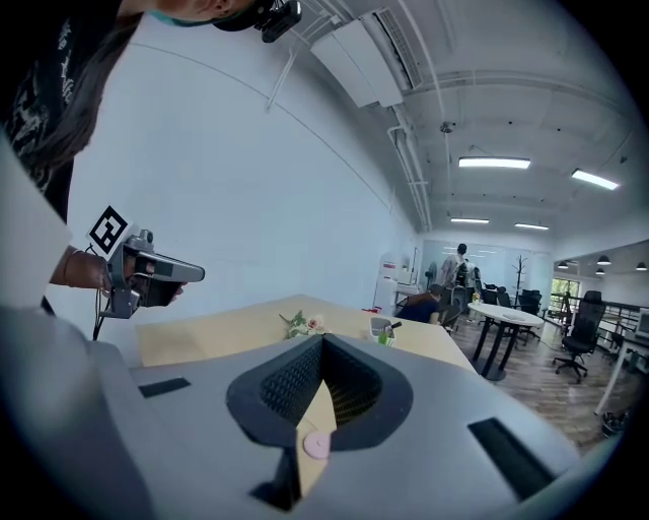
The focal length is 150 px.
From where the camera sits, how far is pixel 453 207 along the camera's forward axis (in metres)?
4.064

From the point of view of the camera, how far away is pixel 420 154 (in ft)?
9.003

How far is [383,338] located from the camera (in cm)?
40.4

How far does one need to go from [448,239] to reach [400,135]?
4.044m

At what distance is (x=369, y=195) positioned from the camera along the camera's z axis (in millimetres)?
2115

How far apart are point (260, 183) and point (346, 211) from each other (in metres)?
1.032

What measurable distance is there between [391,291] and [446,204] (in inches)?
163.62

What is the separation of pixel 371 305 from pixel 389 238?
4.587 feet

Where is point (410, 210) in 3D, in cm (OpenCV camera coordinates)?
(275.0, -152.1, 431.1)

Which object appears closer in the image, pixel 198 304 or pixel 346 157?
pixel 198 304

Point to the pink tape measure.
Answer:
(317, 444)

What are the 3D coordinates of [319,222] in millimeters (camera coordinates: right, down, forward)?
(-26, -326, 1355)

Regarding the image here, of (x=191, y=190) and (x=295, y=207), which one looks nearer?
(x=191, y=190)

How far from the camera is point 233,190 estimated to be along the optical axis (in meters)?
0.769

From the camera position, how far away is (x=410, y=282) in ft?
9.590

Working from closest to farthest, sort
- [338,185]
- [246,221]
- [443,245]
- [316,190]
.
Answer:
[246,221], [316,190], [338,185], [443,245]

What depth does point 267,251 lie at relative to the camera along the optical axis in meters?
0.984

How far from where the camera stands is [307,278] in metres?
1.299
